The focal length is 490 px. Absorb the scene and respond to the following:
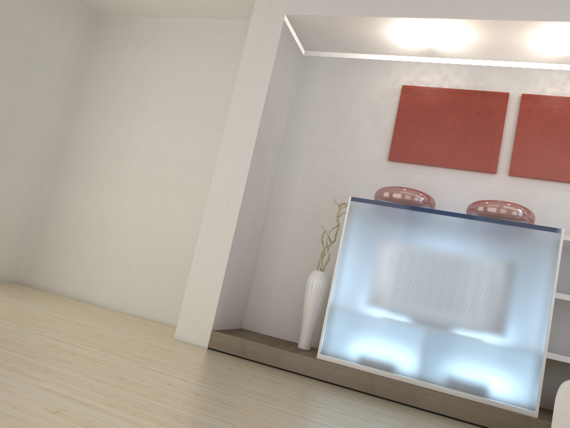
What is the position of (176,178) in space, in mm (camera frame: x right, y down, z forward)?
(-1243, -412, 5667)

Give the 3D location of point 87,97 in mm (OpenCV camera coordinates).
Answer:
(-2521, -1490, 6306)

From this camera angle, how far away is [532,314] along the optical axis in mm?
3677

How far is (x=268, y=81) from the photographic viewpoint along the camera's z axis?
4713mm

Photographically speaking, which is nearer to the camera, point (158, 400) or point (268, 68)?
point (158, 400)

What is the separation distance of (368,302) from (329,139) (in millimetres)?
1888

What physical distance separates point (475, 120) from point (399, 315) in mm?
2063

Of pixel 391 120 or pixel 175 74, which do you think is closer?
pixel 391 120

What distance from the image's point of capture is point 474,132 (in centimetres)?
469

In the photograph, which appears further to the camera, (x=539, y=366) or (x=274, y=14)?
(x=274, y=14)

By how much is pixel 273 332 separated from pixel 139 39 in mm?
4009

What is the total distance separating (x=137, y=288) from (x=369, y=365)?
9.35ft

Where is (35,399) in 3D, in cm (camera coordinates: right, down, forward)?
(-108, 81, 214)

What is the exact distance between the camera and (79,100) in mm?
6341

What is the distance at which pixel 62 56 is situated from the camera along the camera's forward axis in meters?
6.13

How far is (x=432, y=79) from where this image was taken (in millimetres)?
4953

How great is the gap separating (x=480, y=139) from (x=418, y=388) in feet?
7.76

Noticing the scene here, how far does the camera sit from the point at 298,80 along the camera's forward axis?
17.8 ft

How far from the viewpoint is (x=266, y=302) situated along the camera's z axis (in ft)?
16.5

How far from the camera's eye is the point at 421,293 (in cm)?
394

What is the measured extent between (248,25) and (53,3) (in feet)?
7.73

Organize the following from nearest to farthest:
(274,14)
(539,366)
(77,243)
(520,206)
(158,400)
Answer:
(158,400) → (539,366) → (520,206) → (274,14) → (77,243)

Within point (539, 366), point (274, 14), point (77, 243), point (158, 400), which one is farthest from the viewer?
point (77, 243)
